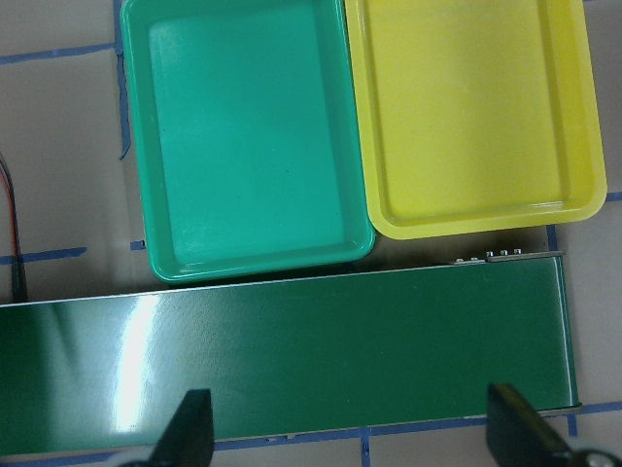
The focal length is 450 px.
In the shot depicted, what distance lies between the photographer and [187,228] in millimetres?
520

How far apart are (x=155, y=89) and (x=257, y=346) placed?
318 mm

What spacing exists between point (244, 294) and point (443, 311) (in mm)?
198

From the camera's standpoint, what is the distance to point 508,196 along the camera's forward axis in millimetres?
519

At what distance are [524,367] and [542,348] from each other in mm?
26

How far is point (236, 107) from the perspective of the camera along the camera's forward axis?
526 millimetres

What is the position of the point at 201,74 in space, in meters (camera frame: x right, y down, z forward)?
(-0.130, -0.186, 0.527)

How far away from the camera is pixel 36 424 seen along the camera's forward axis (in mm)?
445

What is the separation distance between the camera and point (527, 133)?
1.706 feet

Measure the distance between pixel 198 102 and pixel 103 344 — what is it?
0.932ft

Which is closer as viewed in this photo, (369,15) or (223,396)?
(223,396)

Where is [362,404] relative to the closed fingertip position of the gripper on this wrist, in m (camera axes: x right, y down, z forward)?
(0.036, 0.109, 0.283)

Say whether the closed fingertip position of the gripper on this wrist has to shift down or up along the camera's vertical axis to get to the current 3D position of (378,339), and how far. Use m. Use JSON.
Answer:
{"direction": "down", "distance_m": 0.046}

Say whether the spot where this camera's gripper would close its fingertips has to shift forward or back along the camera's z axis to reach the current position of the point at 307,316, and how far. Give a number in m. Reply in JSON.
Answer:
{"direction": "forward", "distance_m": 0.288}

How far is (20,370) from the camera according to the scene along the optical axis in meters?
0.448

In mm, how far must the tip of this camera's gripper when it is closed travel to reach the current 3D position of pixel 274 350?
297

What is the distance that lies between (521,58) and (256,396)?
475 millimetres

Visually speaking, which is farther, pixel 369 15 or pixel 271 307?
pixel 369 15

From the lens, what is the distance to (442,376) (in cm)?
44.4

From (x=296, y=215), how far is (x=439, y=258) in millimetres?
171

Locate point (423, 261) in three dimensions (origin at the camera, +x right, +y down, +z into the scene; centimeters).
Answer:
(12.6, 3.2, 51.9)

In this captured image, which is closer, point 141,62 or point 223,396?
point 223,396

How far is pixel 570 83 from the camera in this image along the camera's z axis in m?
0.504

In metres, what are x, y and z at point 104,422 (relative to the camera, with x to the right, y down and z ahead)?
(-0.206, 0.187, 0.445)

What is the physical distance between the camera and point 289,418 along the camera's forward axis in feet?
1.453
